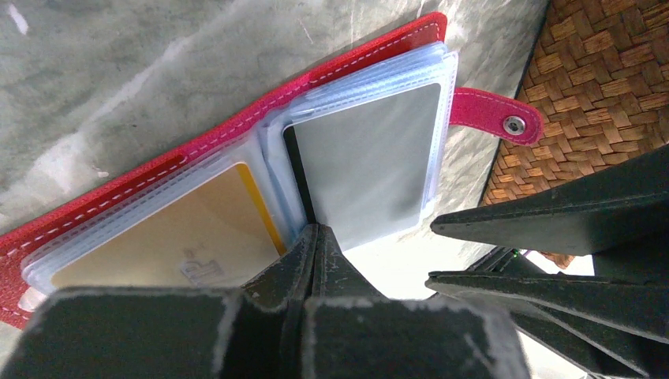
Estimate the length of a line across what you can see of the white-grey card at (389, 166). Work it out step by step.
Real size ≈ 5.3 cm
Endpoints: (309, 190), (434, 153)
Size in the image = sqrt((434 - 309)^2 + (190 - 153)^2) = 130 px
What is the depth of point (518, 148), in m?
0.221
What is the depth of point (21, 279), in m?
0.082
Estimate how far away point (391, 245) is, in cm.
23.0
